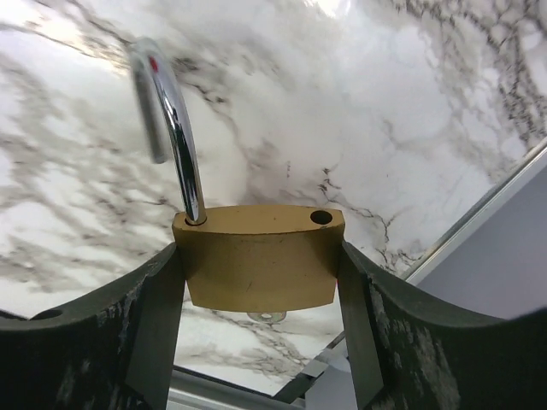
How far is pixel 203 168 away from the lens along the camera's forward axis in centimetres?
17.9

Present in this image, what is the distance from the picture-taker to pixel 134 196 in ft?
0.611

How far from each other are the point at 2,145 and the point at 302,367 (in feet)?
0.826

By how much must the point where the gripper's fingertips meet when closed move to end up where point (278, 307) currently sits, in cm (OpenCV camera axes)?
(0.7, 2.5, 0.0)

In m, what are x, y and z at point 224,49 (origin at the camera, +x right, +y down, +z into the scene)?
(-0.023, -0.070, 0.149)

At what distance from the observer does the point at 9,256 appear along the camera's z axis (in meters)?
0.205

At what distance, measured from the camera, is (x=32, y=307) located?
0.749 ft

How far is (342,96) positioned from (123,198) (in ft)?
0.424

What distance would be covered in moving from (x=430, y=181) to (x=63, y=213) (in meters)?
0.209

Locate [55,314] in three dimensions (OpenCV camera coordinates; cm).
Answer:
(-5.0, 2.5, 7.6)

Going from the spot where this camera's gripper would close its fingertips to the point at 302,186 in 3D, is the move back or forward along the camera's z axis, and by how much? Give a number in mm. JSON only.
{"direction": "forward", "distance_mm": 37}

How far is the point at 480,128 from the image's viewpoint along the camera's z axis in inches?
6.78

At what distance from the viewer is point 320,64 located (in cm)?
15.4

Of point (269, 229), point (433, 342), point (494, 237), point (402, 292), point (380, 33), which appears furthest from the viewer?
point (494, 237)

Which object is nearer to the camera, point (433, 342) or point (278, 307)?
point (433, 342)

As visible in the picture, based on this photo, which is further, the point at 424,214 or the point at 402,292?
the point at 424,214

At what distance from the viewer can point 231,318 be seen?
24.0 centimetres

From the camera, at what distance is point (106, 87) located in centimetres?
15.6

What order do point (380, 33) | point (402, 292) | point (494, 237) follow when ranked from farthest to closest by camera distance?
point (494, 237), point (380, 33), point (402, 292)

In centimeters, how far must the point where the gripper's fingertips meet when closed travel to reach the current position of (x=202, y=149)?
6.3

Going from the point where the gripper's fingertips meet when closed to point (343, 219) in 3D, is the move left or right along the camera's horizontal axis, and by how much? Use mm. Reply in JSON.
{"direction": "right", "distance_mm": 32}

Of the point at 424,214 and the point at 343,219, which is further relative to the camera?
the point at 424,214

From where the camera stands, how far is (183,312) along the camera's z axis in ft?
0.772

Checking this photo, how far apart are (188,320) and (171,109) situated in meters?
0.176

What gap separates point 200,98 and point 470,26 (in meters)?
0.126

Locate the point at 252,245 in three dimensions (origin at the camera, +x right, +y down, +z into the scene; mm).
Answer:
(-9, 14, 126)
